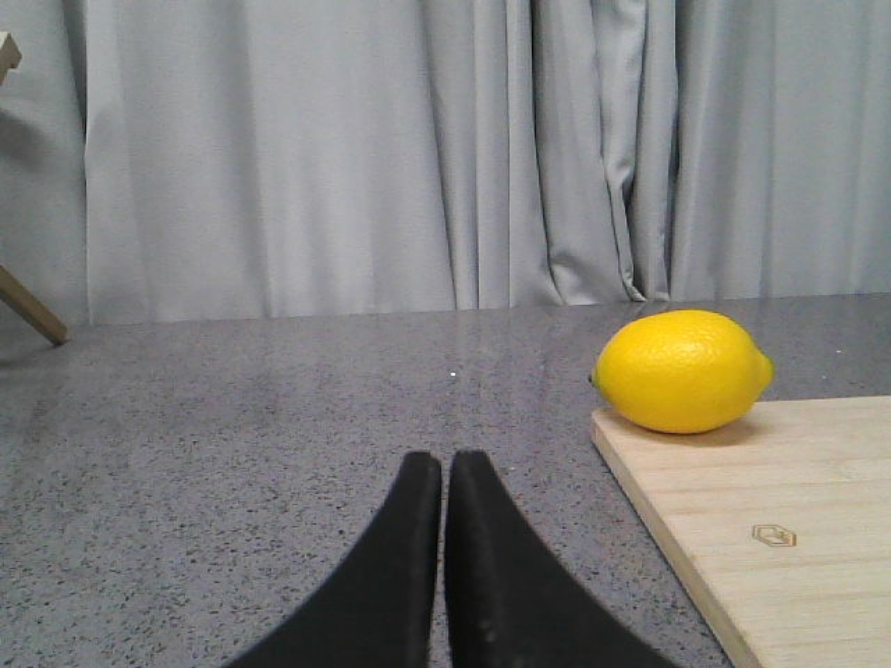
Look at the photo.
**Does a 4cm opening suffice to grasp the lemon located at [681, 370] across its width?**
nope

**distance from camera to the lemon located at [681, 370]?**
13.8in

